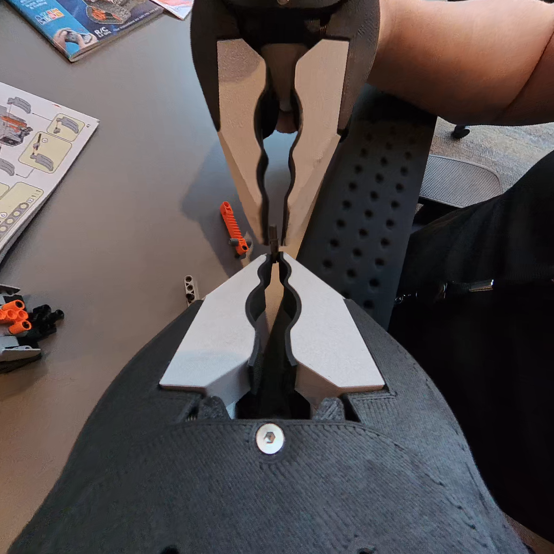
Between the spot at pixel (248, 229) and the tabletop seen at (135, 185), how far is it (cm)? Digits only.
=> 11.6
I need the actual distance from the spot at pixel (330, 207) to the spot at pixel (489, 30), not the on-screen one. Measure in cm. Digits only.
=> 20.6
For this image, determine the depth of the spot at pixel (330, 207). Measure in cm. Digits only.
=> 22.3
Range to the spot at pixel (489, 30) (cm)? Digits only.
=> 20.7
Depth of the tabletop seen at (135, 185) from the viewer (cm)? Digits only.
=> 22.5
